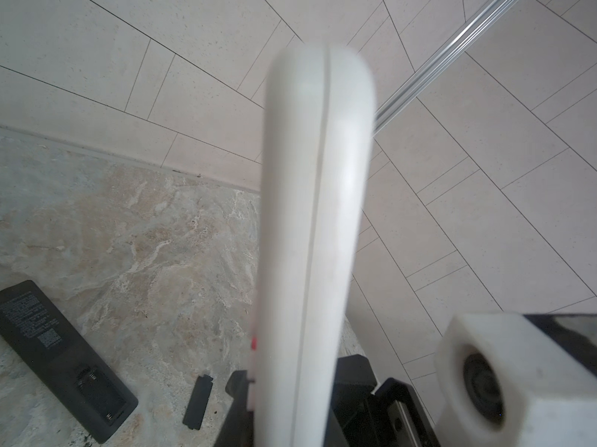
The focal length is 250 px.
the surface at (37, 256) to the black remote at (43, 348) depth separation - 0.047 m
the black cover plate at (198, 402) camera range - 0.303 m
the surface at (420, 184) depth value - 0.691 m
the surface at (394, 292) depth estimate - 0.706 m
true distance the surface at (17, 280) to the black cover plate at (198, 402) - 0.249 m
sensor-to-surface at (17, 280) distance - 0.241 m
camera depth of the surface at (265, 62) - 0.473 m
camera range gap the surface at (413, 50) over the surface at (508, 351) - 0.546 m
